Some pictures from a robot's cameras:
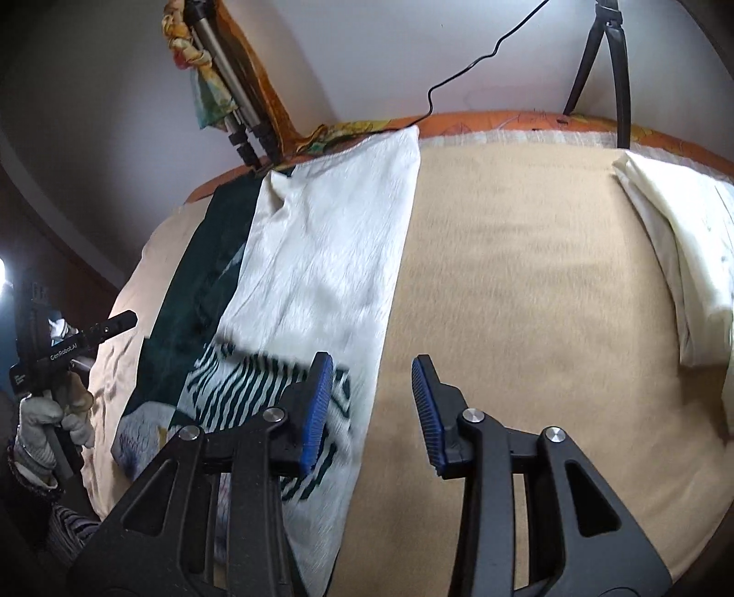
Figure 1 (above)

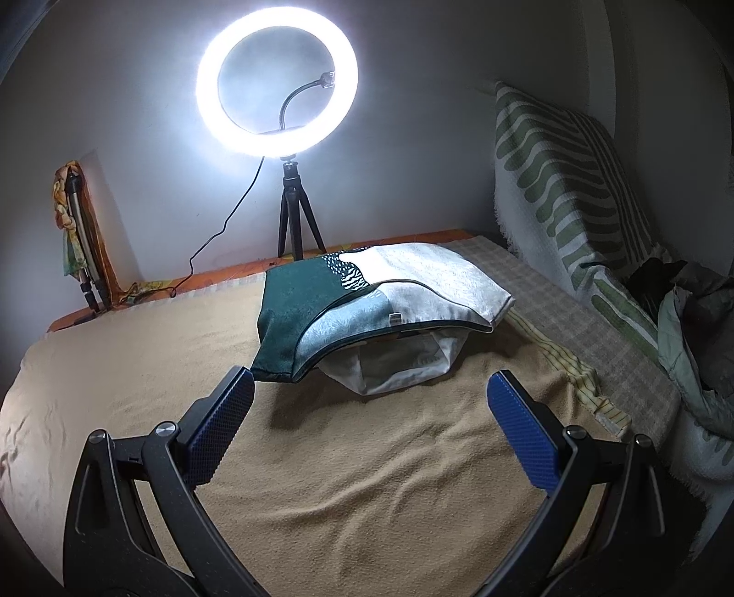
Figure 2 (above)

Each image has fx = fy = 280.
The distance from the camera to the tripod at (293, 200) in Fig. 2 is 48.2 centimeters.
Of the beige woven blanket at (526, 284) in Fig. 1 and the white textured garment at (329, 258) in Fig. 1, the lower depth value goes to the beige woven blanket.
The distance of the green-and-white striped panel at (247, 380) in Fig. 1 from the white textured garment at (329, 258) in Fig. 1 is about 10.7 centimeters.
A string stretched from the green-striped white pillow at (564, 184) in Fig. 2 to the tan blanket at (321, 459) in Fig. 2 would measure 68.0 centimeters.
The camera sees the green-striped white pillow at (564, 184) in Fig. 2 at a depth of 49.9 centimeters.
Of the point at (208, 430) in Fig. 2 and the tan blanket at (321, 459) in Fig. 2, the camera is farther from the tan blanket at (321, 459) in Fig. 2.
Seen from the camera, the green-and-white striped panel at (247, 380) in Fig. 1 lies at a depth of 17.4 centimeters.
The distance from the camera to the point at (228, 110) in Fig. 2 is 38.1 centimeters.
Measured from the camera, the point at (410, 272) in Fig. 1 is 18.9 centimeters away.
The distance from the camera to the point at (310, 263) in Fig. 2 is 41.4 centimeters.
